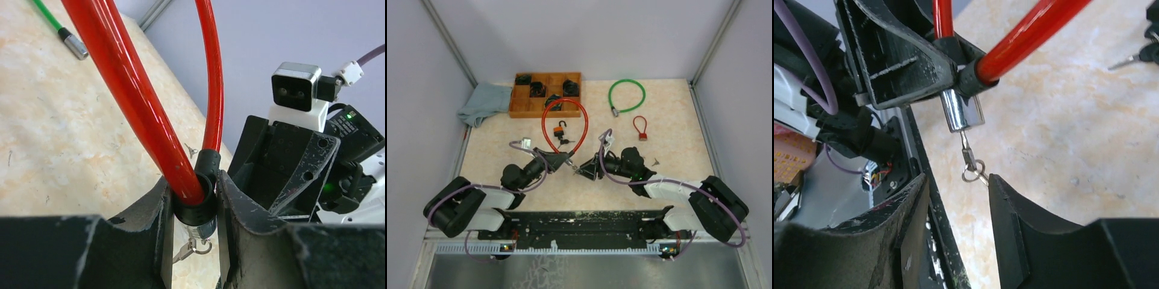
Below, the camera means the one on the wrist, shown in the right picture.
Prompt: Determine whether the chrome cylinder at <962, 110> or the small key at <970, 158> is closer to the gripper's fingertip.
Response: The answer is the small key.

